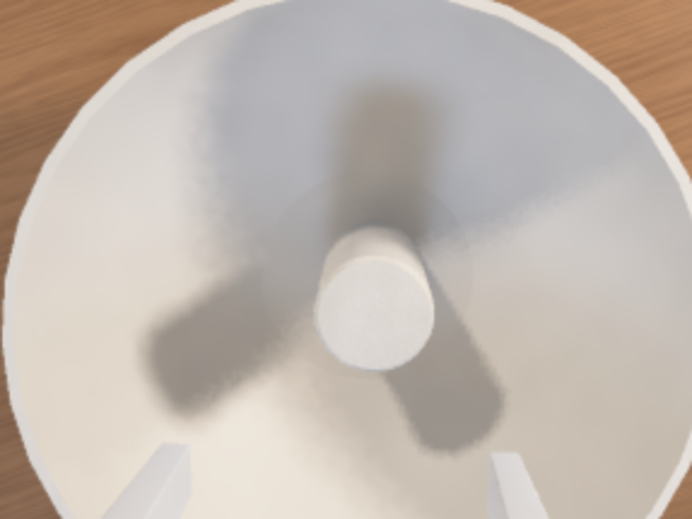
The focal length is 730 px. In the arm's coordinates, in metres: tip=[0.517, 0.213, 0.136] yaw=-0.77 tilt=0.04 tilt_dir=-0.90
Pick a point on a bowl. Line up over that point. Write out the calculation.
Bowl: at (232, 360)
Spot straight below the gripper: (347, 362)
Offset right in the picture ≈ -0.041 m
Offset up in the picture ≈ -0.019 m
Picture right, in the arm's axes = (cos(yaw), sin(yaw)) = (cos(-0.77), sin(-0.77)) = (0.718, -0.696)
Picture up, in the arm's axes = (-sin(yaw), cos(yaw)) = (0.696, 0.718)
Move = offset right * picture right + offset up * picture up = -0.041 * (0.718, -0.696) + (-0.019) * (0.696, 0.718) = (-0.043, 0.015) m
Target = tip + move = (0.517, 0.213) + (-0.043, 0.015) = (0.474, 0.228) m
Length of the move = sqrt((-0.043)^2 + 0.015^2) = 0.046 m
Lined up already (within 0.02 m)? 0.046 >= 0.02, so no
